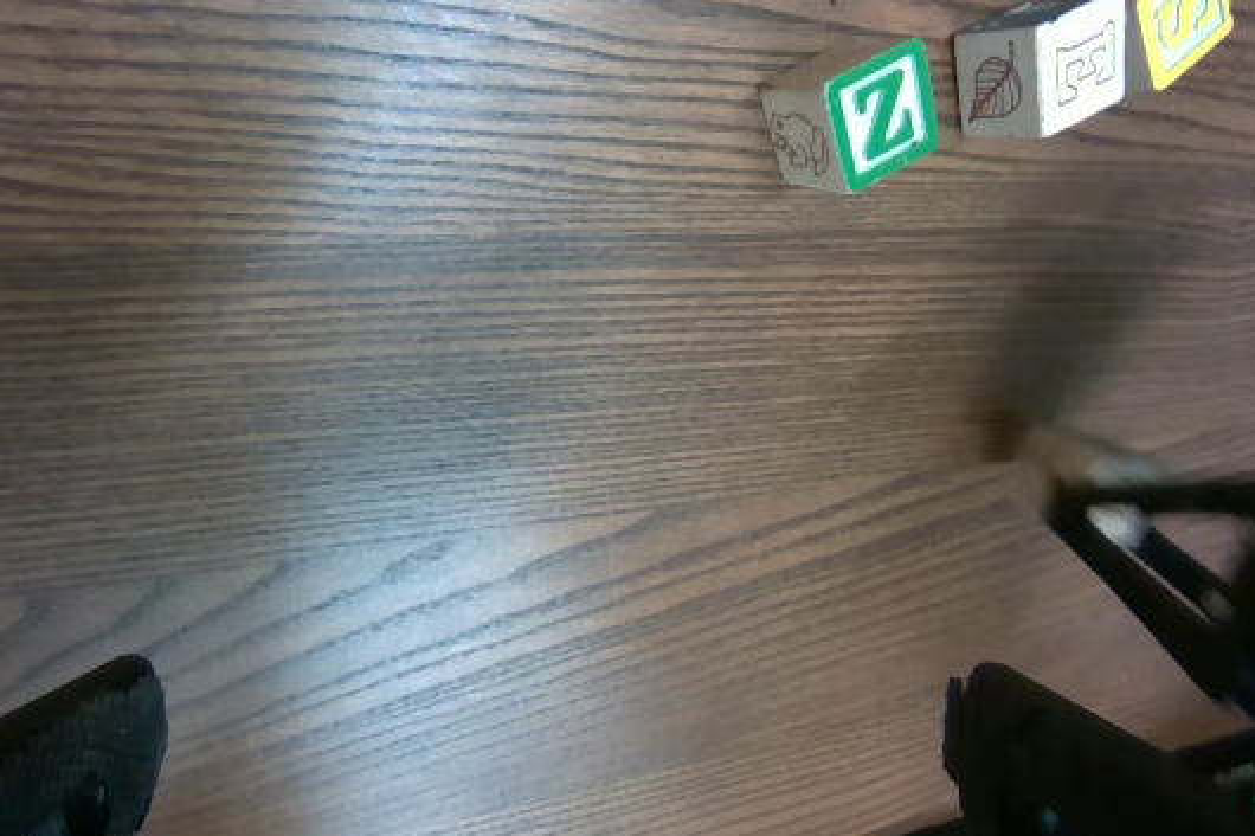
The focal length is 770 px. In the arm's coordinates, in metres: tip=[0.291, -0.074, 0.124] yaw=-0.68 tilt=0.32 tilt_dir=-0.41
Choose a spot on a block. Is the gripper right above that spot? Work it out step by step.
Block: at (851, 119)
Where the gripper would land: (402, 379)
Offset right in the picture ≈ 0.112 m
Offset up in the picture ≈ 0.069 m
Picture right, in the arm's axes = (cos(yaw), sin(yaw)) = (cos(-0.68), sin(-0.68)) = (0.778, -0.629)
Picture up, in the arm's axes = (-sin(yaw), cos(yaw)) = (0.629, 0.778)
Move = offset right * picture right + offset up * picture up = 0.112 * (0.778, -0.629) + 0.069 * (0.629, 0.778) = (0.131, -0.017) m
Target = tip + move = (0.291, -0.074) + (0.131, -0.017) = (0.422, -0.091) m
Length of the move = sqrt(0.131^2 + (-0.017)^2) = 0.132 m
Lined up (within 0.02 m)? 0.132 >= 0.02, so no
